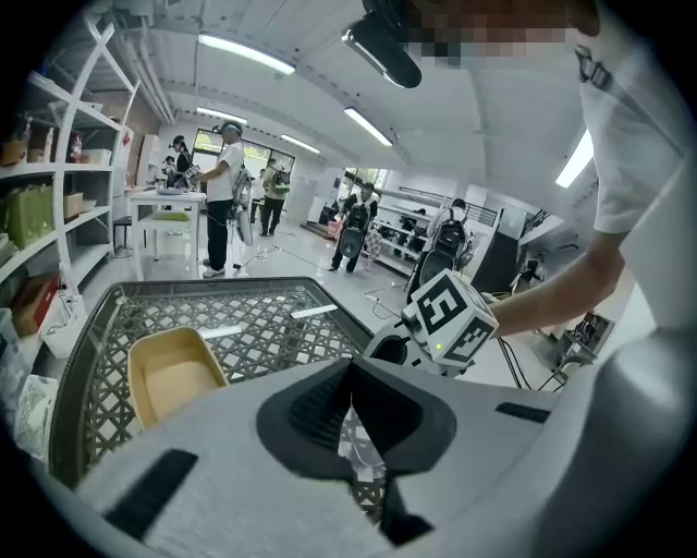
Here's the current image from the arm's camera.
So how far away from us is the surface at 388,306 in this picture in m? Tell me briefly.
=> Maybe 2.05 m.
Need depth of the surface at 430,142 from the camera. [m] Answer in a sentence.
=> That's 2.43 m.
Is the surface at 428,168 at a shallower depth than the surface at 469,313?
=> no
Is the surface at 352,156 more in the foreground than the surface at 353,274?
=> no
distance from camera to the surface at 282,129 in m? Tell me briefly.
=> Depth: 3.17 m.
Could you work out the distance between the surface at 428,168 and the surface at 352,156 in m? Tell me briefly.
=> Roughly 2.26 m.
